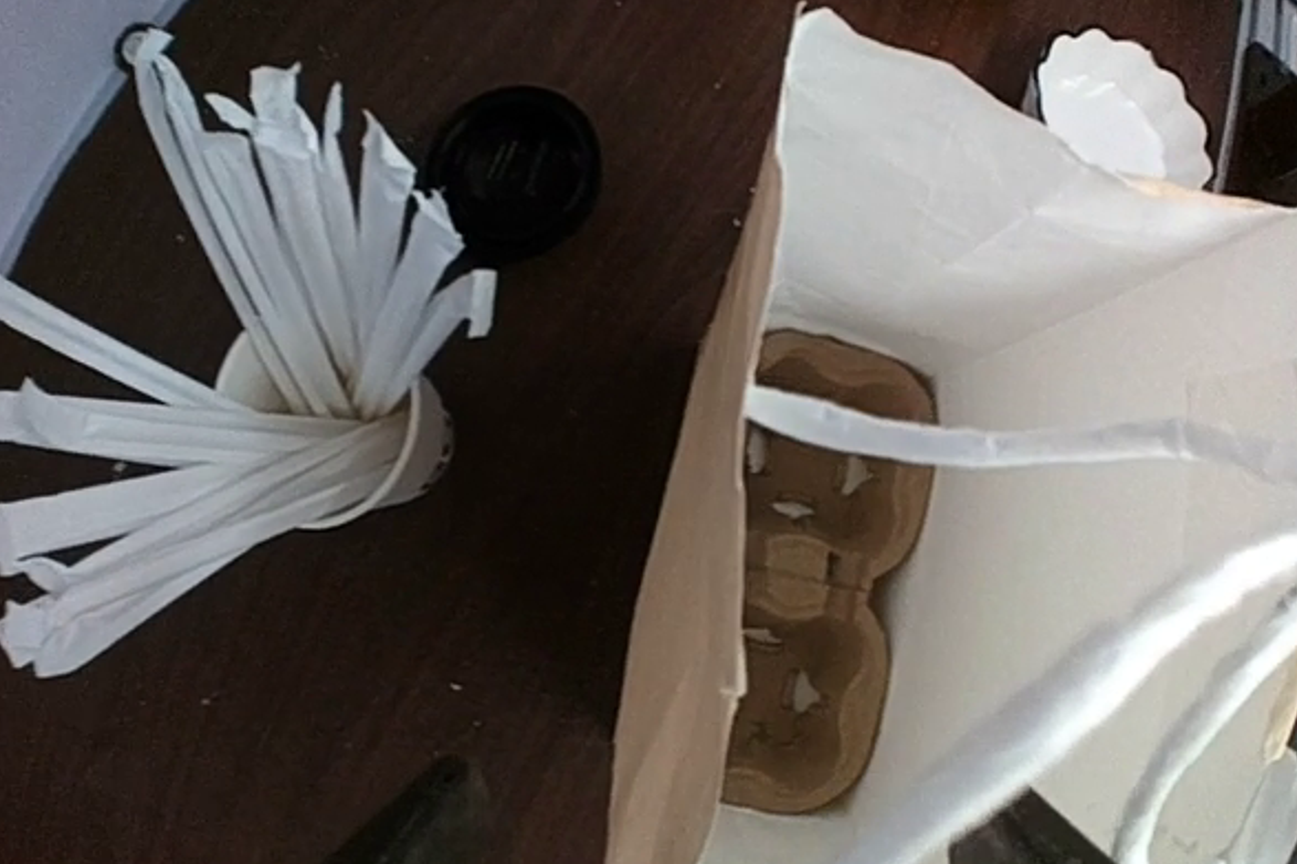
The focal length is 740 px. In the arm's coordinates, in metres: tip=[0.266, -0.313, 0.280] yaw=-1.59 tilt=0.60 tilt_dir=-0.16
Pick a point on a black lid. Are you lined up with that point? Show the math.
Black lid: pixel (513, 164)
Spot straight below the gripper: (669, 618)
Gap right in the picture ≈ -0.085 m
Gap up in the picture ≈ 0.227 m
Picture right, in the arm's axes = (cos(yaw), sin(yaw)) = (cos(-1.59), sin(-1.59)) = (-0.019, -1.000)
Picture up, in the arm's axes = (-sin(yaw), cos(yaw)) = (1.000, -0.019)
Move = gap right × picture right + gap up × picture up = -0.085 × (-0.019, -1.000) + 0.227 × (1.000, -0.019) = (0.229, 0.081) m
New position = tip + move = (0.266, -0.313) + (0.229, 0.081) = (0.495, -0.232) m
Distance to move = √(0.229² + 0.081²) = 0.243 m
Lined up (within 0.02 m)? 0.243 ≥ 0.02, so no
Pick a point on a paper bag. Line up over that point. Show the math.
Paper bag: pixel (926, 230)
Spot straight below the gripper: (669, 618)
Gap right in the picture ≈ 0.059 m
Gap up in the picture ≈ 0.114 m
Picture right, in the arm's axes = (cos(yaw), sin(yaw)) = (cos(-1.59), sin(-1.59)) = (-0.019, -1.000)
Picture up, in the arm's axes = (-sin(yaw), cos(yaw)) = (1.000, -0.019)
Move = gap right × picture right + gap up × picture up = 0.059 × (-0.019, -1.000) + 0.114 × (1.000, -0.019) = (0.113, -0.061) m
New position = tip + move = (0.266, -0.313) + (0.113, -0.061) = (0.379, -0.374) m
Distance to move = √(0.113² + (-0.061)²) = 0.128 m
Lined up to begin with (within 0.02 m)? 0.128 ≥ 0.02, so no
